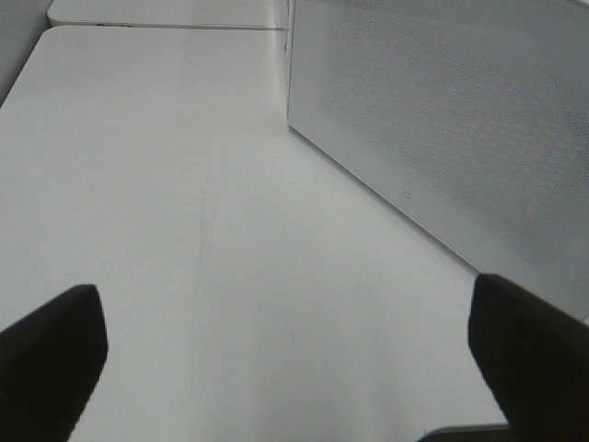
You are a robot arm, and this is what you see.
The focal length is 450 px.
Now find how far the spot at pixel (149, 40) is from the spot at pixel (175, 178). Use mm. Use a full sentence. The straight-line distance between the spot at pixel (175, 178) and the spot at pixel (149, 40) is 281 mm.
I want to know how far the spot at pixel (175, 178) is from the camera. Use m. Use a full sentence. From where the picture was taken, the spot at pixel (175, 178) is about 0.490 m away.
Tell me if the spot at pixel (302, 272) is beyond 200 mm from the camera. yep
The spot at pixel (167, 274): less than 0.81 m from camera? yep
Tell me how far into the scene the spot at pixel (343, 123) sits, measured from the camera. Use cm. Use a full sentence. The distance from the camera to the spot at pixel (343, 123) is 46.5 cm.
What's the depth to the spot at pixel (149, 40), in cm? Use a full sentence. In camera coordinates, the spot at pixel (149, 40) has a depth of 66.1 cm.
